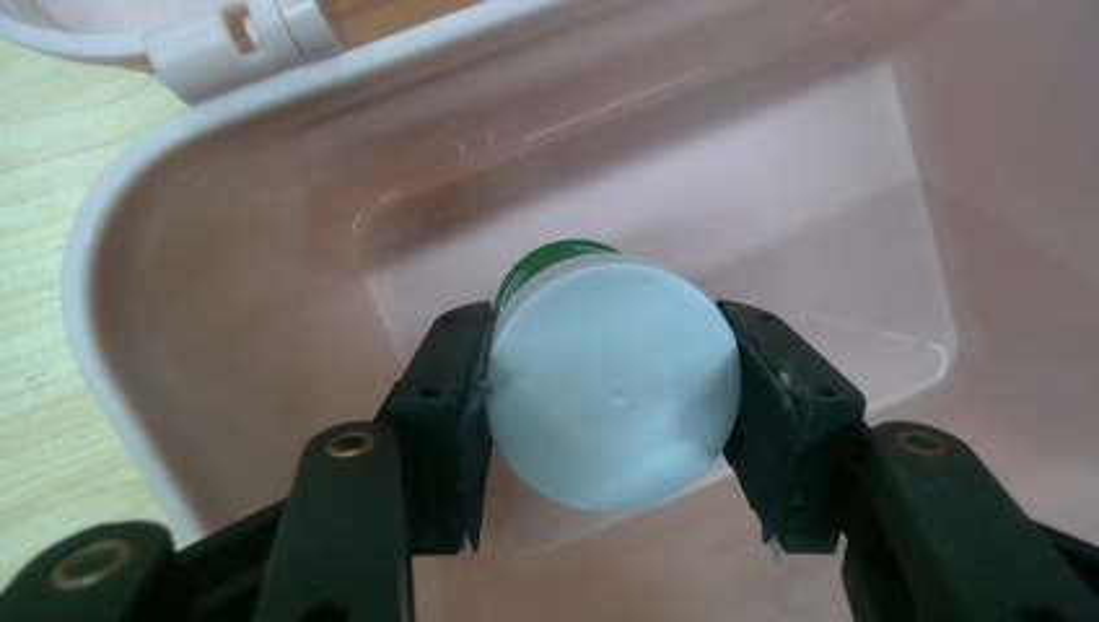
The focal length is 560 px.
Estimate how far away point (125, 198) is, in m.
0.07
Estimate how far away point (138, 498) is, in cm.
19.8
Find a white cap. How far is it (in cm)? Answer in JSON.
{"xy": [613, 361], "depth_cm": 8.5}
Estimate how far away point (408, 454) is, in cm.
7.4
